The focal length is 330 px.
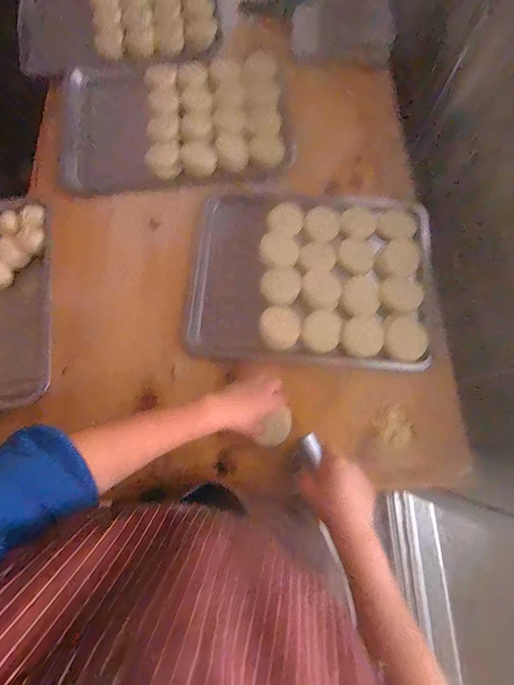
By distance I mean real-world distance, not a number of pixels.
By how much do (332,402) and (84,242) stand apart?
1.737 ft

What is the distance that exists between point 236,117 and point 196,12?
339 mm

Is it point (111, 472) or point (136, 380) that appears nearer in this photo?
point (111, 472)

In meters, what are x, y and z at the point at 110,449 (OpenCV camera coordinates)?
(-0.168, 0.123, 0.384)

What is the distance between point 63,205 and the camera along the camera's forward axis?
634 mm

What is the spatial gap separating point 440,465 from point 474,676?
105.0cm

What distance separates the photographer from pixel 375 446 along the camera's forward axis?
0.520 metres

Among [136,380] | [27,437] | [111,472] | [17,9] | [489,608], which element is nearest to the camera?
[27,437]

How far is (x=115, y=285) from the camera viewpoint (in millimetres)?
602

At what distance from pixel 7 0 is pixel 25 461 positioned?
3.659 ft

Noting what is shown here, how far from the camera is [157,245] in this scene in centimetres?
62.9

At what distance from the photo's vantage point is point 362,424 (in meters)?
0.527

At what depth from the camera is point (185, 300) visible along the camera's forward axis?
1.952 feet

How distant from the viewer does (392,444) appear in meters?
0.523

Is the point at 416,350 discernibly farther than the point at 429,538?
No

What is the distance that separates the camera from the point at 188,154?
0.657 meters

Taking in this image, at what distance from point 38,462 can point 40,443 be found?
0.71 inches

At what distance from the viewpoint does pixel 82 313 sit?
1.953 feet

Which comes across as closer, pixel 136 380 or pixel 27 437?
pixel 27 437

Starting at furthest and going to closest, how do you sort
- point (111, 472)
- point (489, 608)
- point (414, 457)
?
point (489, 608) → point (414, 457) → point (111, 472)

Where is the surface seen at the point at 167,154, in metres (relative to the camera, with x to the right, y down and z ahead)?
(-0.178, -0.376, 0.652)

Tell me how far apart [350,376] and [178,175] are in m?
0.515

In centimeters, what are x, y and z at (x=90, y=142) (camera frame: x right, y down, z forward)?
(-35.1, -42.3, 69.1)
